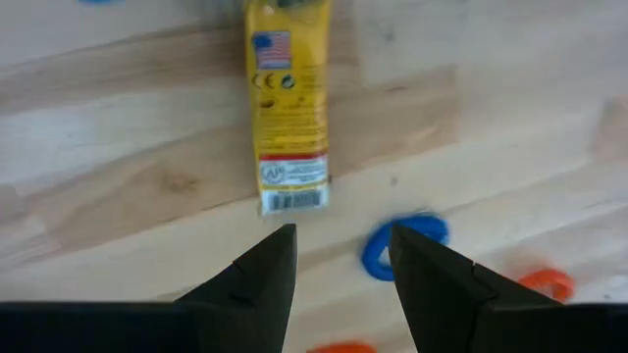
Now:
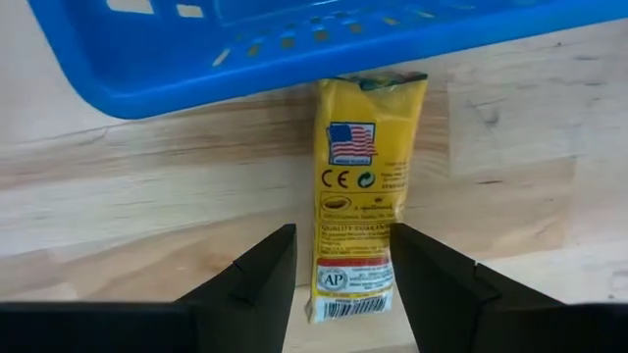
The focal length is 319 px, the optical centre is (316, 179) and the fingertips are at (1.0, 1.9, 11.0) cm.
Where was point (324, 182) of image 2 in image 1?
[255, 85]
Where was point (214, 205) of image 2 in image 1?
[167, 126]
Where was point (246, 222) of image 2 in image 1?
[198, 139]
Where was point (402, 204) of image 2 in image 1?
[323, 104]
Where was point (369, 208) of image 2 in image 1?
[295, 106]
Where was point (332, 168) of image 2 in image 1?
[260, 72]
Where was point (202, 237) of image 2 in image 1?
[159, 158]
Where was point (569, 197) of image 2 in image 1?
[456, 99]
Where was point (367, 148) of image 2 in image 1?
[286, 53]
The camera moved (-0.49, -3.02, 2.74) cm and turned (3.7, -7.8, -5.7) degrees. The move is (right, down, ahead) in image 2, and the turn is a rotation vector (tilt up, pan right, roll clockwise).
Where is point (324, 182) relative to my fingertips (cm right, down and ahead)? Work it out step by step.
Match in image 1: (255, 85)
Lens distortion: small
With the camera's turn undone = (255, 85) rotated by (-3.7, 7.8, 5.7) degrees = (308, 105)
Parallax in y = 105 - 182 = -77 px
Pixels from centre = 105 - 179 = -74 px
Depth = (focal length * move down - pixels from centre * move ahead) / parallax = (319 * (-3.02) - (-74) * 2.74) / (-77) = (-963.38 - (-202.76)) / (-77) = -760.62 / (-77) = 9.9 cm
Right of the camera = (x - centre x) * depth / focal length = (324 - 316) * 9.9 / 319 = 0.2 cm
Down from the camera = (y - centre y) * depth / focal length = (182 - 179) * 9.9 / 319 = 0.1 cm
From the fingertips = (right, down, depth) - fingertips = (0.2, 0.1, 9.9) - (1.0, 1.9, 11.0) = (-0.8, -1.8, -1.1) cm
Would the fingertips close on that exact spot? no
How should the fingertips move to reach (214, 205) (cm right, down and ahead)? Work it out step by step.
Match in image 1: (167, 126)
Lens distortion: small
With the camera's turn undone = (167, 126) rotated by (-3.7, 7.8, 5.7) degrees = (223, 138)
Parallax in y = 138 - 205 = -67 px
Pixels from centre = 138 - 179 = -41 px
Depth = (focal length * move down - pixels from centre * move ahead) / parallax = (319 * (-3.02) - (-41) * 2.74) / (-67) = (-963.38 - (-112.34)) / (-67) = -851.04 / (-67) = 12.7 cm
Right of the camera = (x - centre x) * depth / focal length = (214 - 316) * 12.7 / 319 = -4.1 cm
Down from the camera = (y - centre y) * depth / focal length = (205 - 179) * 12.7 / 319 = 1.0 cm
From the fingertips = (right, down, depth) - fingertips = (-4.1, 1.0, 12.7) - (1.0, 1.9, 11.0) = (-5.1, -0.9, 1.7) cm
Would the fingertips close on that exact spot? no
